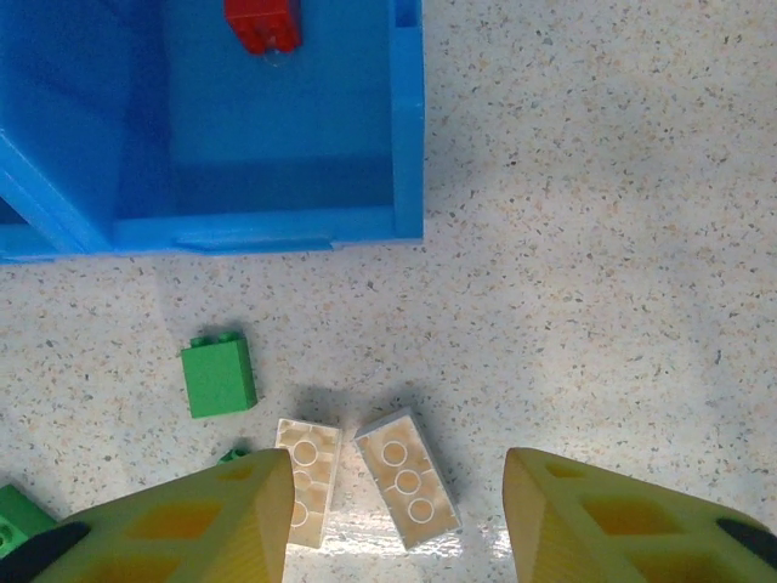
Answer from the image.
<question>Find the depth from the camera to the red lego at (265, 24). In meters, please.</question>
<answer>0.236 metres</answer>
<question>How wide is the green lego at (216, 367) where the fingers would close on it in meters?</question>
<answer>0.034 metres</answer>
